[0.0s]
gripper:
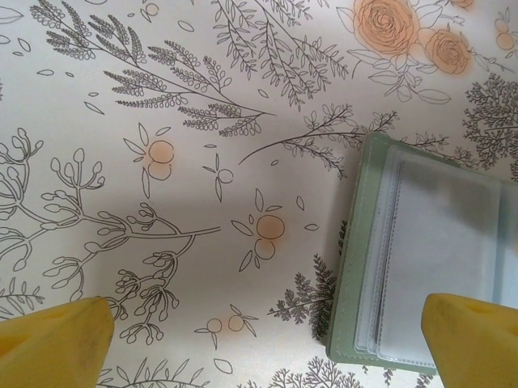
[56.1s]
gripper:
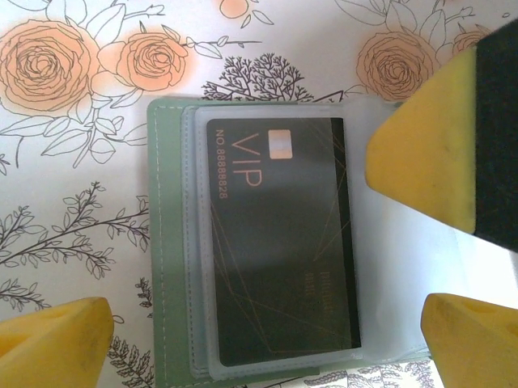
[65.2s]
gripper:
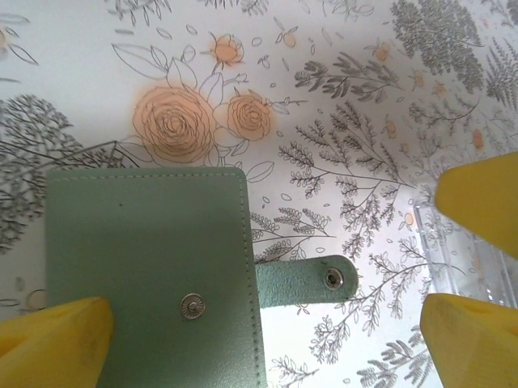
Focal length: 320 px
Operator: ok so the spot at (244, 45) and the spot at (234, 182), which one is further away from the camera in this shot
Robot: spot at (244, 45)
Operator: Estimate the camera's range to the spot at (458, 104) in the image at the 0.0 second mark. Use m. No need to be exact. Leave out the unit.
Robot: 0.17
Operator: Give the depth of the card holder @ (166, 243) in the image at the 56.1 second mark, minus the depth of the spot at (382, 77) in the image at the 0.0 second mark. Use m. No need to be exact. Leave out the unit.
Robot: -0.05
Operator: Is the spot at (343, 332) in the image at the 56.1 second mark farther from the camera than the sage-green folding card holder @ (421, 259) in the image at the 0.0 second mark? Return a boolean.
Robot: False
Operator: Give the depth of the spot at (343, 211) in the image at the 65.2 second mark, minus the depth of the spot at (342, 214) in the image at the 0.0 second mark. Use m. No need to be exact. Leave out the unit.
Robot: 0.05
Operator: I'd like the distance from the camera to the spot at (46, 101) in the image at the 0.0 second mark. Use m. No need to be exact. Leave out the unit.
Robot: 0.13
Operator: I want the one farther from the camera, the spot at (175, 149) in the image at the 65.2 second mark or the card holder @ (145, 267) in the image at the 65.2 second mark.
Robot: spot at (175, 149) in the image at the 65.2 second mark
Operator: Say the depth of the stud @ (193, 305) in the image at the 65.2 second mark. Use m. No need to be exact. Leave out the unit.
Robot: 0.12
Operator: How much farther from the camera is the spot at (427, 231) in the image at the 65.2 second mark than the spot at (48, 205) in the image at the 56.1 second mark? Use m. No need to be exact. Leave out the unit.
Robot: 0.12
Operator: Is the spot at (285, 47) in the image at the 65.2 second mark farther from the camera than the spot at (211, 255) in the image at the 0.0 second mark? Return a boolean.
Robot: True
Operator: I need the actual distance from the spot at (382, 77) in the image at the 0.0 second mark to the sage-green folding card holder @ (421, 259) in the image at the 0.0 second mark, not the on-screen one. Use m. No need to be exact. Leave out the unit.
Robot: 0.10
